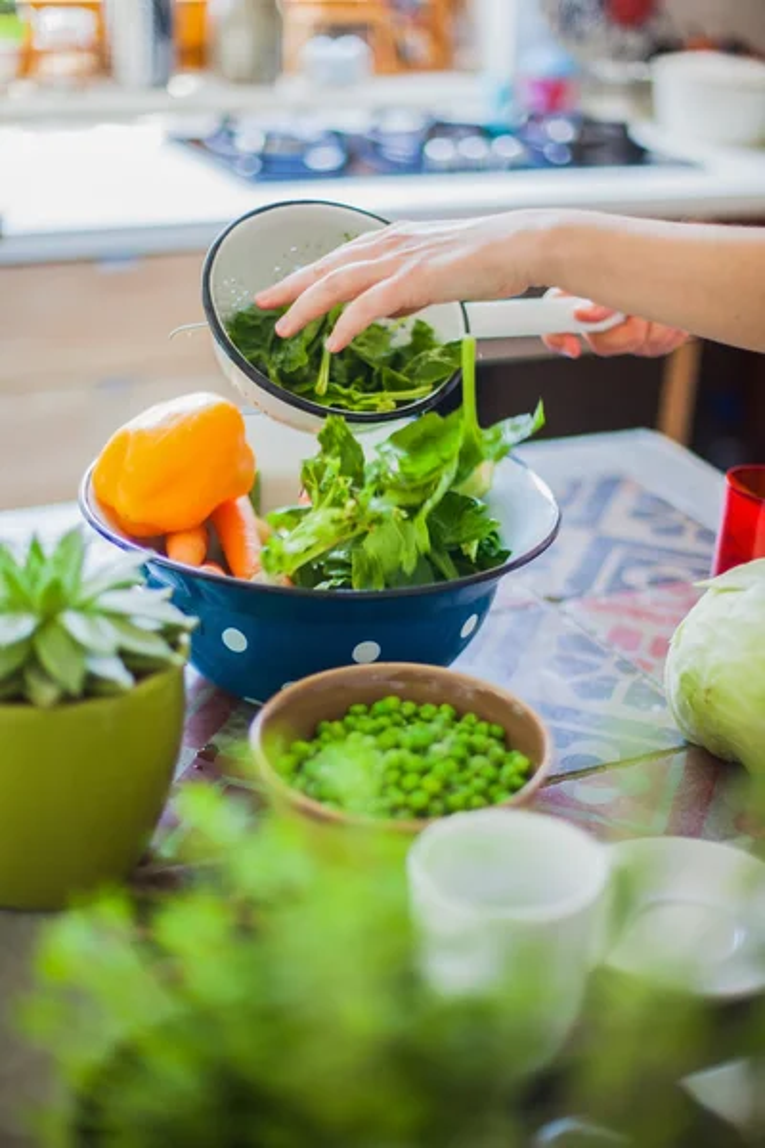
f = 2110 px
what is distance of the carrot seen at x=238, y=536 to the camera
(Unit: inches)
around 50.5 inches
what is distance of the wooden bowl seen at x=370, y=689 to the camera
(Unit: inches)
around 44.0 inches
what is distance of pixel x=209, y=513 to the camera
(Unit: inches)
around 50.4 inches
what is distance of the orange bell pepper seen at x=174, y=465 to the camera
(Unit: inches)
around 49.1 inches
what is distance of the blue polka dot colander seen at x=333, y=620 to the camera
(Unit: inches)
around 46.4 inches
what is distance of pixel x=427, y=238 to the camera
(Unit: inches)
around 52.0 inches
